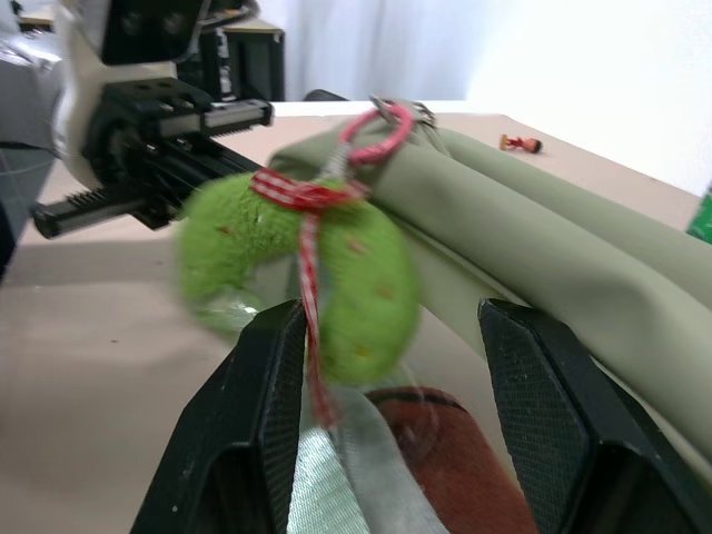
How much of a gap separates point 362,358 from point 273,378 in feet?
0.126

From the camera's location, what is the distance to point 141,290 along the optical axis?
1.019ft

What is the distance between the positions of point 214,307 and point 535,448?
0.287 ft

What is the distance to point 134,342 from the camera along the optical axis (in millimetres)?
268

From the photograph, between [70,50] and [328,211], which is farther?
[70,50]

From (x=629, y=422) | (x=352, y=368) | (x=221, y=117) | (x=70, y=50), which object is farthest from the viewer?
(x=221, y=117)

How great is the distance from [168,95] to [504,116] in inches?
32.97

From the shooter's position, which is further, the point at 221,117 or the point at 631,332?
the point at 221,117

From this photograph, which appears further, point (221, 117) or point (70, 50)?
point (221, 117)

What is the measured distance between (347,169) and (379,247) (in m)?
0.023

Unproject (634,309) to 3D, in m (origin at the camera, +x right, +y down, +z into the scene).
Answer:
(0.051, 0.008, 0.079)

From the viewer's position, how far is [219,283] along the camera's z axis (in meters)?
0.119

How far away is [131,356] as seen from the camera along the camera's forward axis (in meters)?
0.258

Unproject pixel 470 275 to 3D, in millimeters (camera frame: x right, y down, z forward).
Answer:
(29, 2, 107)

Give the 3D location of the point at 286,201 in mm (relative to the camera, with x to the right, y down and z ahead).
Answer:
(-16, -16, 108)

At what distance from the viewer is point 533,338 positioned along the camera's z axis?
0.079 metres

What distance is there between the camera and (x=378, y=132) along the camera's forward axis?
121mm

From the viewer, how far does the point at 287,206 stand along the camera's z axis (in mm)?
109

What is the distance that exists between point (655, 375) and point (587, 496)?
0.027 metres

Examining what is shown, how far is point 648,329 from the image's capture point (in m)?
0.078

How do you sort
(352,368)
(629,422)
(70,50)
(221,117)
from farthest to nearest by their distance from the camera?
(221,117)
(70,50)
(352,368)
(629,422)

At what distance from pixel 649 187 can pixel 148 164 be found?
25.62 inches

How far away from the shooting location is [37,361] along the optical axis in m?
0.250
